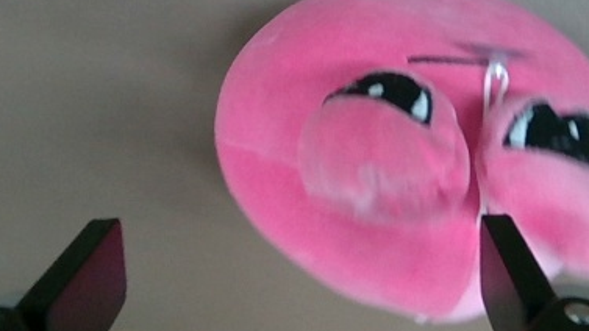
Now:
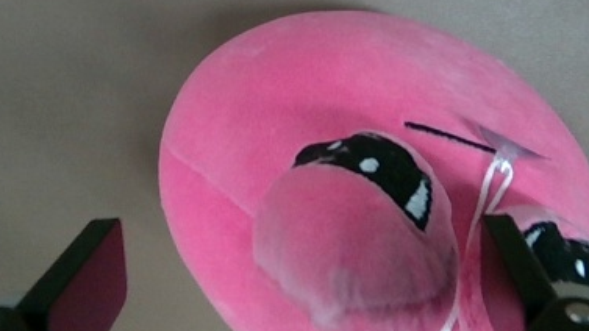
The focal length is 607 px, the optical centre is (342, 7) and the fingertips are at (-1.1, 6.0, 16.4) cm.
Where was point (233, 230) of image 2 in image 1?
[292, 185]
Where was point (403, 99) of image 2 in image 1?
[402, 40]
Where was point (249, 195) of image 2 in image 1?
[297, 156]
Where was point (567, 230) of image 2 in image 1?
[561, 107]
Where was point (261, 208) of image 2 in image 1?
[300, 149]
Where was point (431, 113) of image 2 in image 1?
[428, 45]
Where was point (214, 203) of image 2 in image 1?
[271, 170]
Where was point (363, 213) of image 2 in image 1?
[376, 122]
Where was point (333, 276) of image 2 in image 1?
[362, 171]
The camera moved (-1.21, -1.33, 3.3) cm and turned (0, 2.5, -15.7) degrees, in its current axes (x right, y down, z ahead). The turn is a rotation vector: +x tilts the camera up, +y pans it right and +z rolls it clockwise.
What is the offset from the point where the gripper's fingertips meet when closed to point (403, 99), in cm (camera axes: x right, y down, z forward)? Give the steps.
Same point in image 1: (402, 40)
Lens distortion: small
With the camera's turn undone = (402, 40) rotated by (0, -2.5, 15.7) degrees = (365, 51)
Shift in y = 51 - 99 = -48 px
Pixels from centre = 51 - 7 = 44 px
Depth = (focal length * move down - pixels from centre * move ahead) / shift = (607 * (-1.33) - 44 * 3.3) / (-48) = (-807.31 - 145.2) / (-48) = -952.51 / (-48) = 19.8 cm
Right of the camera = (x - centre x) * depth / focal length = (403 - 342) * 19.8 / 607 = 2.0 cm
Down from the camera = (y - centre y) * depth / focal length = (99 - 7) * 19.8 / 607 = 3.0 cm
From the fingertips = (right, down, depth) - fingertips = (2.0, 3.0, 19.8) - (-1.1, 6.0, 16.4) = (3.1, -3.0, 3.4) cm
Between the fingers? no
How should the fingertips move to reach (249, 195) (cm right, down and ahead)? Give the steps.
Same point in image 1: (297, 156)
Lens distortion: small
With the camera's turn undone = (297, 156) rotated by (0, -2.5, 15.7) degrees = (232, 135)
Shift in y = 135 - 195 = -60 px
Pixels from centre = 135 - 7 = 128 px
Depth = (focal length * move down - pixels from centre * move ahead) / shift = (607 * (-1.33) - 128 * 3.3) / (-60) = (-807.31 - 422.4) / (-60) = -1229.71 / (-60) = 20.5 cm
Right of the camera = (x - centre x) * depth / focal length = (249 - 342) * 20.5 / 607 = -3.1 cm
Down from the camera = (y - centre y) * depth / focal length = (195 - 7) * 20.5 / 607 = 6.3 cm
From the fingertips = (right, down, depth) - fingertips = (-3.1, 6.3, 20.5) - (-1.1, 6.0, 16.4) = (-2.0, 0.3, 4.1) cm
Between the fingers? no
